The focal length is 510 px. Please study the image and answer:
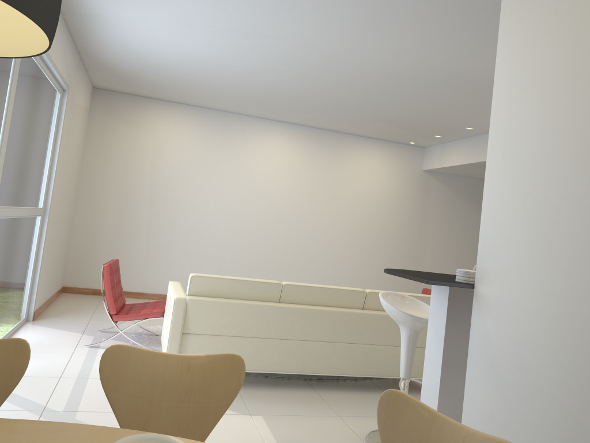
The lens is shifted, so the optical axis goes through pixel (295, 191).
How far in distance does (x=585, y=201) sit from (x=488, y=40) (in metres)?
2.78

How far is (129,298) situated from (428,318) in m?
5.91

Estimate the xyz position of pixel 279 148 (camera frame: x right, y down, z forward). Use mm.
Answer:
(-263, -736, 8777)

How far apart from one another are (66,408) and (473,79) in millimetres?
4791

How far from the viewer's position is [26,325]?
552cm

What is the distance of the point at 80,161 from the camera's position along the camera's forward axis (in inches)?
306

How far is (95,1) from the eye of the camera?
15.1ft

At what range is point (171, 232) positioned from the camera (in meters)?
8.22

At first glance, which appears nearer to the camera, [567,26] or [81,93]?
[567,26]

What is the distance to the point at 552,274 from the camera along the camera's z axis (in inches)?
83.4

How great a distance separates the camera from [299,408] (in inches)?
157

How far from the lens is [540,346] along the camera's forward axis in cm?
213

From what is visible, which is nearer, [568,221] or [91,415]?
[568,221]

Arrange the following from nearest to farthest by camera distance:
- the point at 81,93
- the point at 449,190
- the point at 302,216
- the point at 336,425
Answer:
the point at 336,425
the point at 81,93
the point at 302,216
the point at 449,190

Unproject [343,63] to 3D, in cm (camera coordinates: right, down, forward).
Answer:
(51, -136, 543)

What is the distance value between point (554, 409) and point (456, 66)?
3793 mm

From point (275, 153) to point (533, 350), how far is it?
6855 mm

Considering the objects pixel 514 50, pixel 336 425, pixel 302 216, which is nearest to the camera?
pixel 514 50

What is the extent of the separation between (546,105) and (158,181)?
6.78 metres

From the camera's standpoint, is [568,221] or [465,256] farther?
[465,256]

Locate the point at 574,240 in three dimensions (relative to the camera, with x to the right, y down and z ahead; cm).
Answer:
(112, 20, 204)

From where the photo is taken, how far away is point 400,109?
707 centimetres

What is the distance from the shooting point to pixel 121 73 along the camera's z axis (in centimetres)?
696
